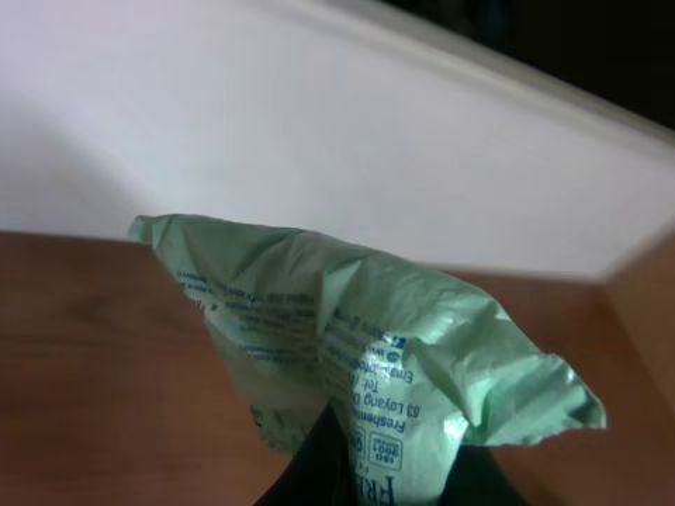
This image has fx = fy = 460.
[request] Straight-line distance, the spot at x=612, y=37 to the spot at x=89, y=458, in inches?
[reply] Best guess: 31.6in.
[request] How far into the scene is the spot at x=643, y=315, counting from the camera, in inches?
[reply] 38.9in, roughly.
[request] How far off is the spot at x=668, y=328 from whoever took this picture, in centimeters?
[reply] Close to 93.9cm.
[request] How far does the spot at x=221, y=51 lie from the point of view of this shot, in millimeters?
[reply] Around 429mm.
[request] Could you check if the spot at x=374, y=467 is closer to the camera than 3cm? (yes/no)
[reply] no
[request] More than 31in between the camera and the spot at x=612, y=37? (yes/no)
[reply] no
